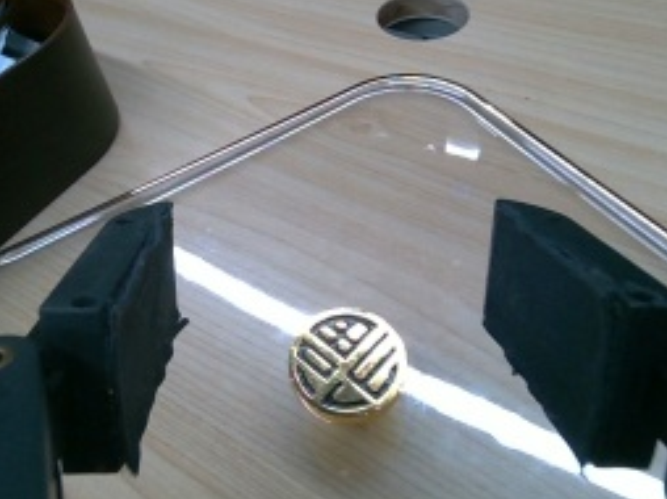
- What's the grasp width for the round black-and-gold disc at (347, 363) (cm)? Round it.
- That'd be about 3 cm.
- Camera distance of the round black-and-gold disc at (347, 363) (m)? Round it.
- 0.16 m, roughly.
